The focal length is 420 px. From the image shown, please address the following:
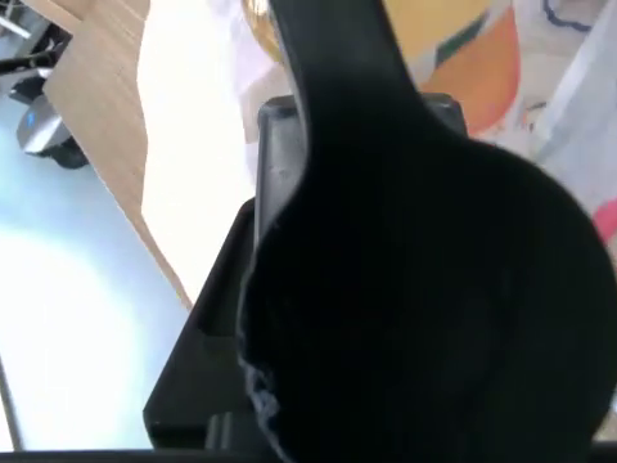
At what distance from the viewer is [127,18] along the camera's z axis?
40.2 cm

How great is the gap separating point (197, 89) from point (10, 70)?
1.737 meters

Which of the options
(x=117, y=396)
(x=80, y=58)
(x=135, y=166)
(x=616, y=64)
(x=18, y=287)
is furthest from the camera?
(x=18, y=287)

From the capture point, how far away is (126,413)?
123.9 cm

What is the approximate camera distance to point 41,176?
5.960 ft

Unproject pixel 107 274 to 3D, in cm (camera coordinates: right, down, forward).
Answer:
(-70.5, 15.0, 144.3)

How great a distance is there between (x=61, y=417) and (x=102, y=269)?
0.501m

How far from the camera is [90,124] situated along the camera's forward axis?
387 millimetres

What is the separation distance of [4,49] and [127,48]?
2161 mm

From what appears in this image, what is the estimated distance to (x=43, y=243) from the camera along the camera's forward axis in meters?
1.669

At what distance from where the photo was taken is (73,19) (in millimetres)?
476

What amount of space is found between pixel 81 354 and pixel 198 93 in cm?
151.5

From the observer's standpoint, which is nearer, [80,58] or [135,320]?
[80,58]

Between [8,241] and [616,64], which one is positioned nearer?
[616,64]

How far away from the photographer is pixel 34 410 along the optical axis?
1.425 m

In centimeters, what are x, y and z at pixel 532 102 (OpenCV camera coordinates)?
(10.2, -5.9, 19.1)

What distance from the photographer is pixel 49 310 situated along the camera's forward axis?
1.534 meters

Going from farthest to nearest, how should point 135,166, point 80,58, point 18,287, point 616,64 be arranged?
point 18,287, point 80,58, point 135,166, point 616,64

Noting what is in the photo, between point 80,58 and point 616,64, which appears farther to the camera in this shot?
point 80,58

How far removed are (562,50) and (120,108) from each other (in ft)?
1.103

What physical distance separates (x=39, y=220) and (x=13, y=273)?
243mm

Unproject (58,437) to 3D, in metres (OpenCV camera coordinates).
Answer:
(-0.817, 0.675, 1.337)

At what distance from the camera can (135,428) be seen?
1210mm
